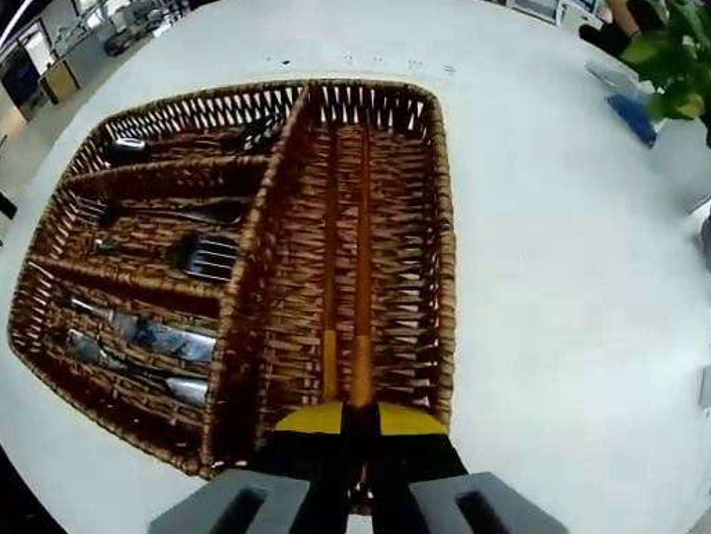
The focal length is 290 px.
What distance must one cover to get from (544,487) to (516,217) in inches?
7.79

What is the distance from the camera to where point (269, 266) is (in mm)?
162

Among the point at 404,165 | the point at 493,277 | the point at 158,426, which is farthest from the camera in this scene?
the point at 404,165

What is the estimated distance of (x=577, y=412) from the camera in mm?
137

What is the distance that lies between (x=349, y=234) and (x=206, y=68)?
359mm

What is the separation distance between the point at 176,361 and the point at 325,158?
7.00 inches

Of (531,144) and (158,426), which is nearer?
(158,426)

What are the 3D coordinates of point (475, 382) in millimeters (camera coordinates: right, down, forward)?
(70, 67, 151)

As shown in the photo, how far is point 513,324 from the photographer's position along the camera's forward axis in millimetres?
164

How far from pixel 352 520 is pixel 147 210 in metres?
0.269

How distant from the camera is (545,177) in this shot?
21.4cm

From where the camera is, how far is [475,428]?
0.460 feet

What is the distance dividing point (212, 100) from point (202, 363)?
0.690ft

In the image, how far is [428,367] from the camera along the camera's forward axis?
125 millimetres

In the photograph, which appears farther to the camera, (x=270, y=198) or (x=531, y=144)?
(x=531, y=144)

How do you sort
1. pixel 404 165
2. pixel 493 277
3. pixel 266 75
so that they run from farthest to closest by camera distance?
pixel 266 75 > pixel 404 165 > pixel 493 277

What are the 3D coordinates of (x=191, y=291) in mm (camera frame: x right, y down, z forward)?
(-80, 12, 127)

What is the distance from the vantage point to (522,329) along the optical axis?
163 mm

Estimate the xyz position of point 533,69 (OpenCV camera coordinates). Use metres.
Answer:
(0.272, -0.306, 0.310)

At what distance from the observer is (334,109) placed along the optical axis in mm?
209

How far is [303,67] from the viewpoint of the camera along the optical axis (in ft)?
0.932

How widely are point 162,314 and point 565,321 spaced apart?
274 mm

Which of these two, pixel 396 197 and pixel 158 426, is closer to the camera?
pixel 158 426
